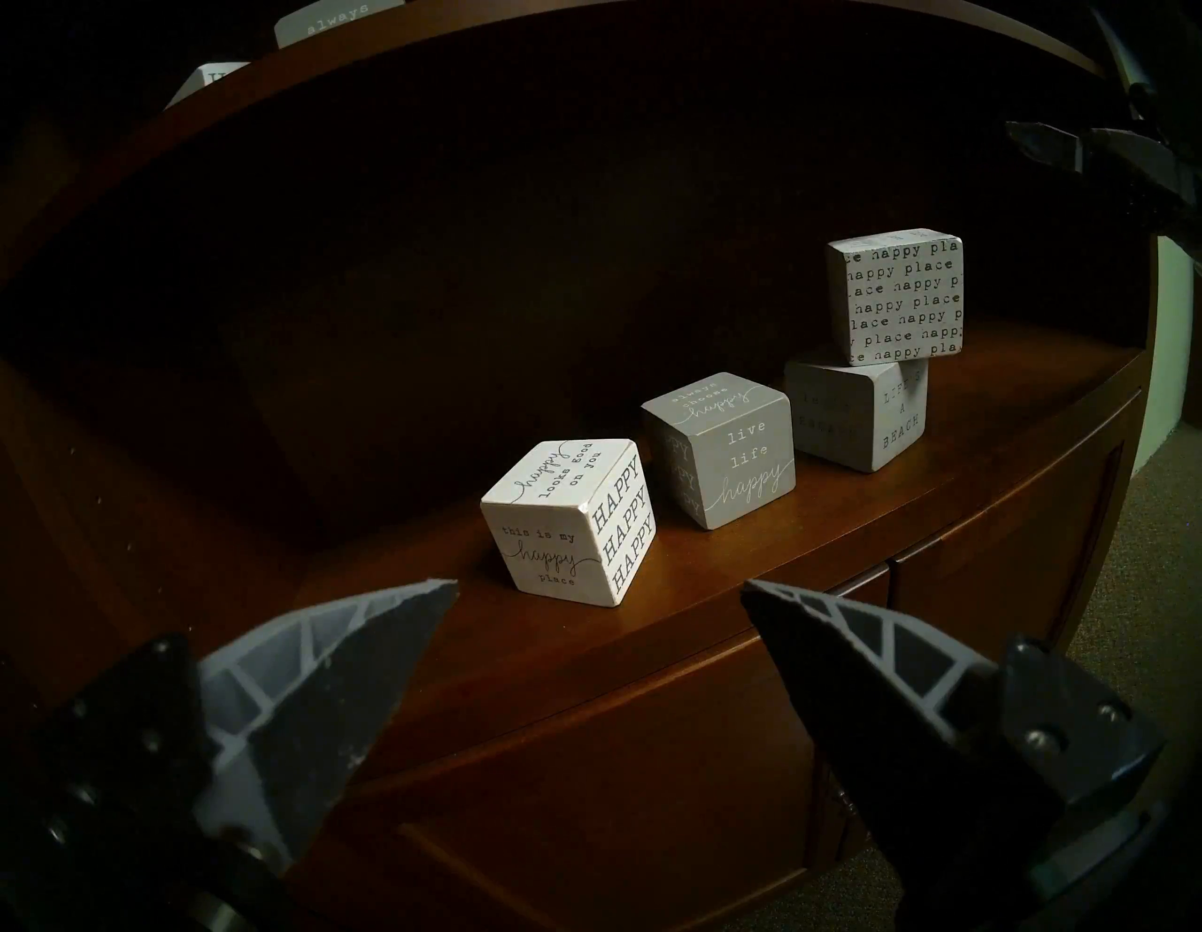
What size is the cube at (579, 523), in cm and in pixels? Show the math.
True span ≈ 11.2 cm
Opposite edges: (489, 526), (655, 521)
Apparent span = √((655 - 489)² + (526 - 521)²) = 166 px
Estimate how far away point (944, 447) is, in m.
0.317
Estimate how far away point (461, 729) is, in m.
0.252
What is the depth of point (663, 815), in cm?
35.7
